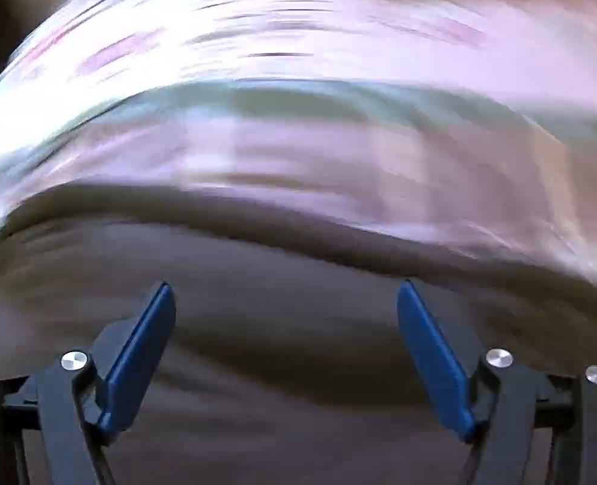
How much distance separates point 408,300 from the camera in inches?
4.35

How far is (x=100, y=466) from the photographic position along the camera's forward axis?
0.163 ft

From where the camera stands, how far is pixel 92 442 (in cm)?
5.5

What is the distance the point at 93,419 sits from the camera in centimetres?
6.1

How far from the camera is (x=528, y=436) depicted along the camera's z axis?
0.05 m

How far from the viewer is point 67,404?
0.195 ft

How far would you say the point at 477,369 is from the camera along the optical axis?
76 mm

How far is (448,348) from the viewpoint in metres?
0.08

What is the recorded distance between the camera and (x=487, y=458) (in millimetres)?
50
